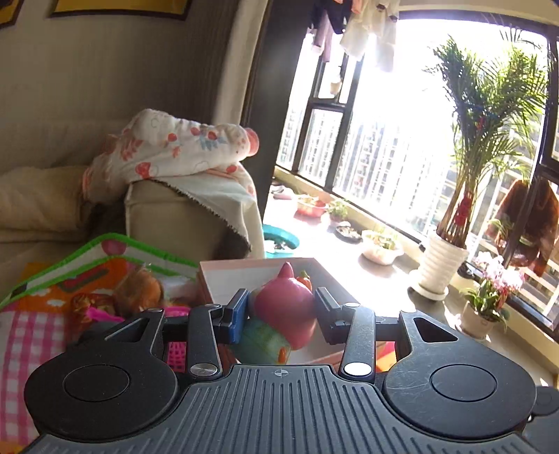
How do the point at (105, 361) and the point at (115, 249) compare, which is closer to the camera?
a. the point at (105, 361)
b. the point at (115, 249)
a.
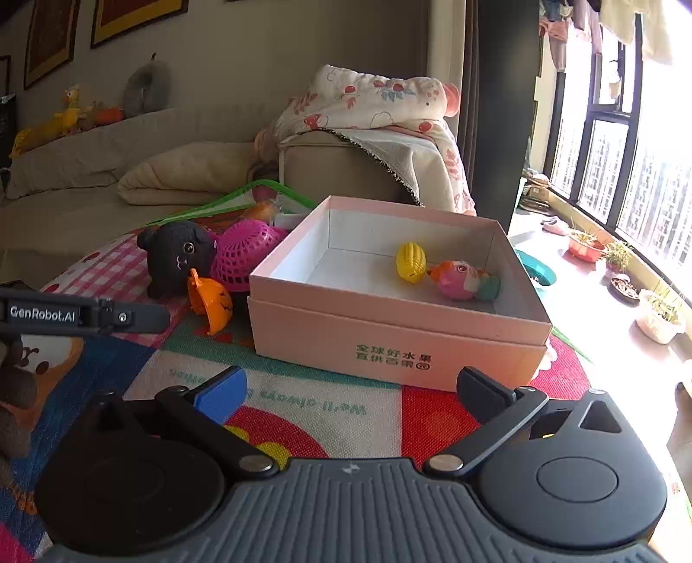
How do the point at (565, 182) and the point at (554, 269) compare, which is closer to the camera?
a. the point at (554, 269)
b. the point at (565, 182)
a.
